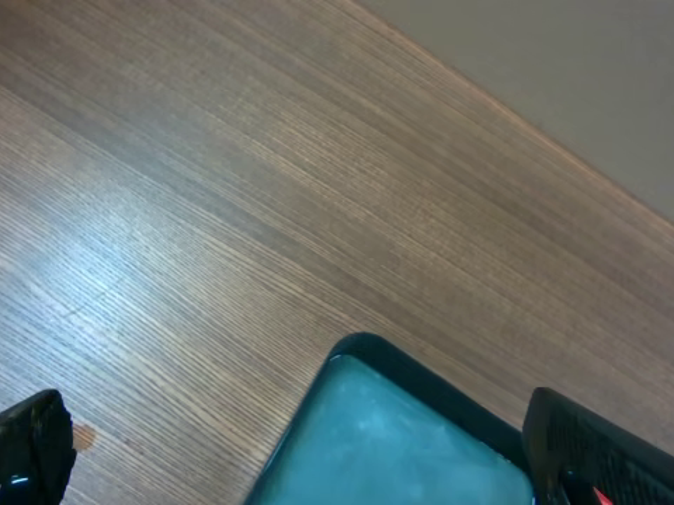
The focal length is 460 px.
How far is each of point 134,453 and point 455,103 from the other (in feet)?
1.259

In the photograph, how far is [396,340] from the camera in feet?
1.090

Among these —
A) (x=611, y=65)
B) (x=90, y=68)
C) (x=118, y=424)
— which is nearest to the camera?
(x=118, y=424)

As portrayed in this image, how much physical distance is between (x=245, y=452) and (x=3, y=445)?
22.7 centimetres

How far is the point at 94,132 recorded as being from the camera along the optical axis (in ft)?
1.043

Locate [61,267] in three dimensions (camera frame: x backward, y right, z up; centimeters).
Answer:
(-28.0, -17.9, -1.0)

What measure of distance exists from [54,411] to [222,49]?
35.7 cm

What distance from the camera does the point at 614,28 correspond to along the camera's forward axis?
356 millimetres

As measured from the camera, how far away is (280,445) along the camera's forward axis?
0.920 feet

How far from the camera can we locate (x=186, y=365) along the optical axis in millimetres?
283

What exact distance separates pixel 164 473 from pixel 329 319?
5.58 inches

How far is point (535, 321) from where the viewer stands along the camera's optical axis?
0.372 meters

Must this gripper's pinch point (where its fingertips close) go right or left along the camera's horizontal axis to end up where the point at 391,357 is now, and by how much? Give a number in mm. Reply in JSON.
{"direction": "right", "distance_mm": 43}

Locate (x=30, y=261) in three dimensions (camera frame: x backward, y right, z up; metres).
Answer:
(-0.275, -0.197, -0.006)

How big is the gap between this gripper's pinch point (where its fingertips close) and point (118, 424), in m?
0.217

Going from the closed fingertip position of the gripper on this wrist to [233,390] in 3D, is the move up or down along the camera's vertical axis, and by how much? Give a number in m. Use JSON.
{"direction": "down", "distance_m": 0.055}

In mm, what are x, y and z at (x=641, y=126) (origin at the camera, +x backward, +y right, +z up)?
(-404, 255, 106)

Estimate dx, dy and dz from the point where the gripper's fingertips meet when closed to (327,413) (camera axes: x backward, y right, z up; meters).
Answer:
(-0.202, 0.003, -0.071)

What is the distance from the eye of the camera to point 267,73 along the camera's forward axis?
38.1cm

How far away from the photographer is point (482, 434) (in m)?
0.311

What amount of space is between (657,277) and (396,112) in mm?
274

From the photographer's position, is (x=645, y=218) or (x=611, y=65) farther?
(x=645, y=218)

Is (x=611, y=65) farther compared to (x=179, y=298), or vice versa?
(x=611, y=65)

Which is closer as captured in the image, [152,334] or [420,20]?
[152,334]

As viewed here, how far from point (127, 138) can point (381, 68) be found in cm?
23.2

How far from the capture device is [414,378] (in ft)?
0.974

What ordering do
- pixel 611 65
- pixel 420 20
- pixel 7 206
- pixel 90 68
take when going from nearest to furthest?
pixel 7 206
pixel 90 68
pixel 611 65
pixel 420 20
